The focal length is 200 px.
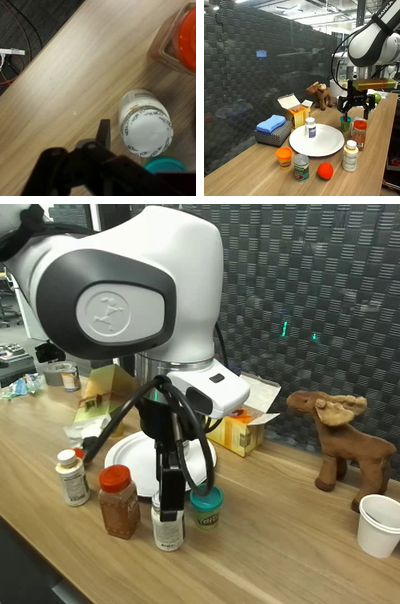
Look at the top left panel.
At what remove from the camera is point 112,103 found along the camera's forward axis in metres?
0.235

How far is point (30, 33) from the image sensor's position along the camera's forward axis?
1.315 m

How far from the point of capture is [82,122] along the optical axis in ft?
0.800

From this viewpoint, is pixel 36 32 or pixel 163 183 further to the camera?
pixel 36 32

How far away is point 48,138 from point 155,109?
0.498 feet

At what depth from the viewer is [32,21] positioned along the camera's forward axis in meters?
1.297

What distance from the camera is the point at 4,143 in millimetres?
261

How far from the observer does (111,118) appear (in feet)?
0.783

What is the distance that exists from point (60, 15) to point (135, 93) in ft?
3.937

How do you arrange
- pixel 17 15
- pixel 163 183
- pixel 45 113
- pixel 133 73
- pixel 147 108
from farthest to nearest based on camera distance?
pixel 17 15, pixel 45 113, pixel 133 73, pixel 147 108, pixel 163 183

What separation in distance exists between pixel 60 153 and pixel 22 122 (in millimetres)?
159

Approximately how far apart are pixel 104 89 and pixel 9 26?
1291 millimetres

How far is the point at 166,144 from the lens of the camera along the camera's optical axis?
151 mm

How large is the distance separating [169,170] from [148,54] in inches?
4.86

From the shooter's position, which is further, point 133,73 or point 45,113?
point 45,113

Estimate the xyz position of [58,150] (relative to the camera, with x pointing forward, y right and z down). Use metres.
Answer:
(0.112, -0.021, 0.028)

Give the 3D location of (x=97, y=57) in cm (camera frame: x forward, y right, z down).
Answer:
(22.6, -0.1, -4.5)

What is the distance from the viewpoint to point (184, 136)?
233 millimetres

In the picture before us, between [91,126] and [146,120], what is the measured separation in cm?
10.7

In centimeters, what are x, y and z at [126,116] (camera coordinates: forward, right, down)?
(16.0, 2.3, 1.5)

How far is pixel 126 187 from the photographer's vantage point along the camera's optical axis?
8.0cm

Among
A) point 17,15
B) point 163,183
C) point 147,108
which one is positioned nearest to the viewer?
point 163,183

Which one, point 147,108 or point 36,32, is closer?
point 147,108
